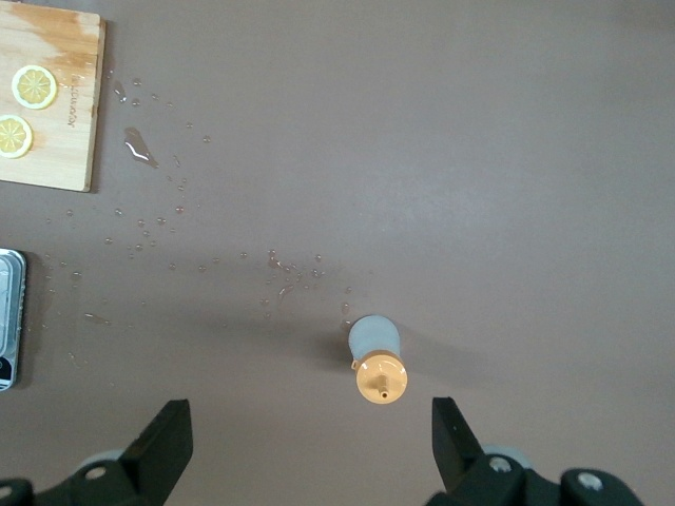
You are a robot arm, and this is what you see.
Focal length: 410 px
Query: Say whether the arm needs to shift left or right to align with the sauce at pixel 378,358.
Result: right
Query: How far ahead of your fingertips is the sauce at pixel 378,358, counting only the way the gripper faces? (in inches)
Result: 9.9
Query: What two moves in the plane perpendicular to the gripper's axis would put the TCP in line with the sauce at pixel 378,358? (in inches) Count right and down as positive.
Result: 2.1, 3.1
